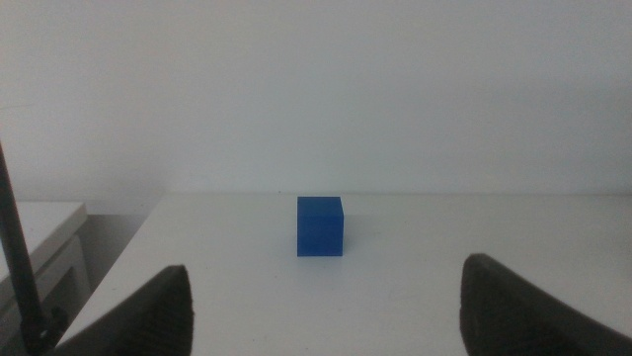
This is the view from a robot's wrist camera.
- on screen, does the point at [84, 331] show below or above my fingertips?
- below
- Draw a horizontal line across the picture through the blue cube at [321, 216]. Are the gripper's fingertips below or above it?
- below
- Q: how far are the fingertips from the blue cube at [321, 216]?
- 0.355 m
